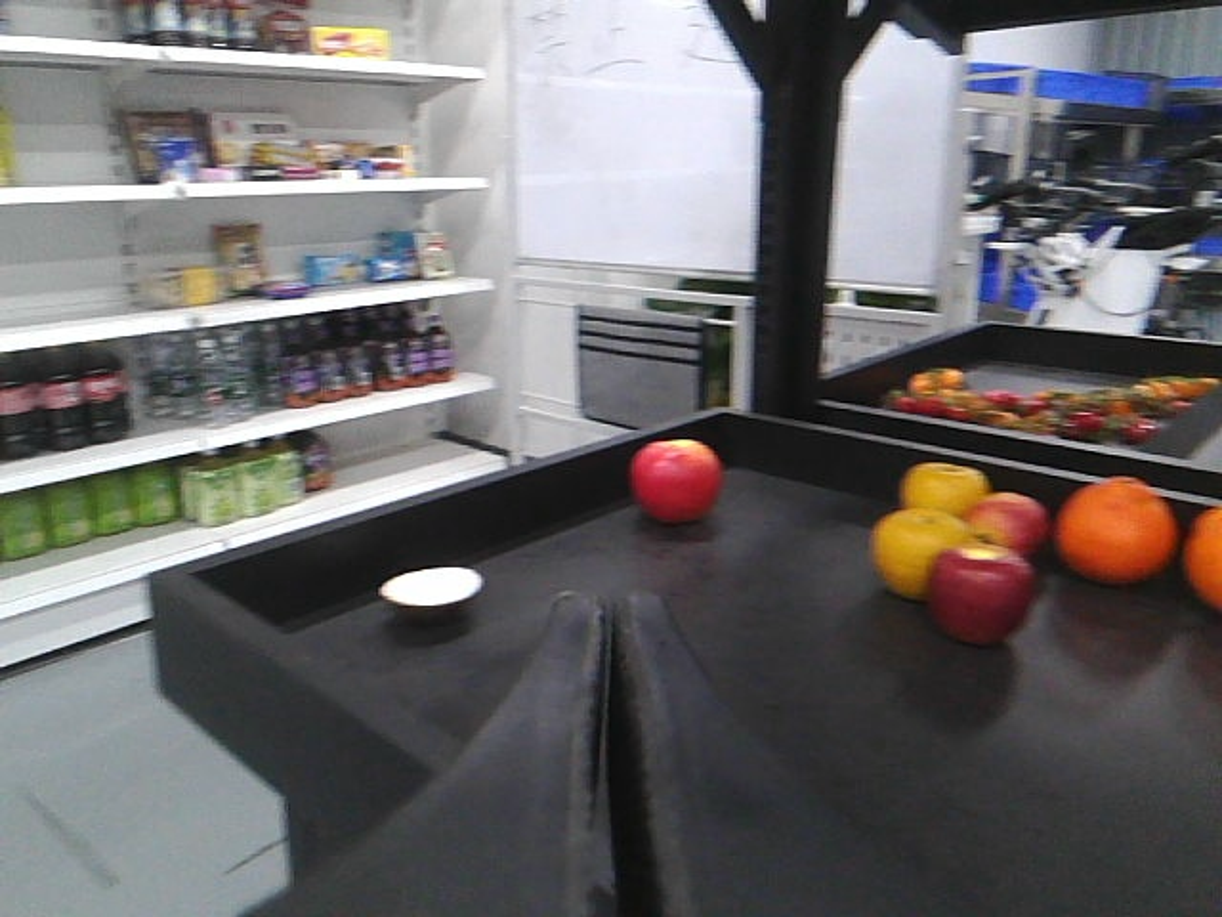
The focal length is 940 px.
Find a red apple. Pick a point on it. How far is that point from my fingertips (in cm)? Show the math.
Where the fingertips would meet: pixel (605, 667), depth ~ 12.0 cm
Red apple: pixel (982, 583), depth ~ 72.8 cm
Ahead = object depth - fingertip depth = 72.8 - 12.0 = 60.8 cm
Right of the fingertips ~ 29.0 cm
Down from the fingertips ~ 8.6 cm
Straight-line distance = sqrt(ahead**2 + right**2 + down**2) = sqrt(60.8**2 + 29.0**2 + 8.6**2) = 67.9 cm
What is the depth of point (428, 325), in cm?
298.1
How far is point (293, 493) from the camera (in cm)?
262.8
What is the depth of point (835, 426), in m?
1.226
